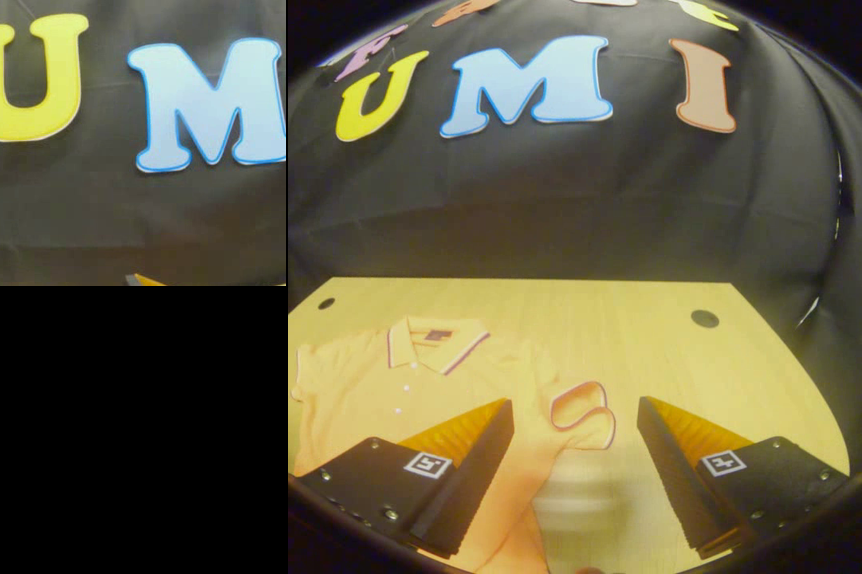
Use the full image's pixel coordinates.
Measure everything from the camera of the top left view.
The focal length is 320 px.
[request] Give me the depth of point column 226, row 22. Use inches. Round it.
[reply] The camera is 31 in from point column 226, row 22.
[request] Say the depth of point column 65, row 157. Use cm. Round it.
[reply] 73 cm from the camera.
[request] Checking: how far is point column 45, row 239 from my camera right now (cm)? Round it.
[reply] About 71 cm.
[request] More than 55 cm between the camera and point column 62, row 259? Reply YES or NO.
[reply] YES
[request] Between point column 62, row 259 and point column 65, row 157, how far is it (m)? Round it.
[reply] They're about 0.29 m apart.
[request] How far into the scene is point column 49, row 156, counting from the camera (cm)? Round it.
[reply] Somewhere near 72 cm.
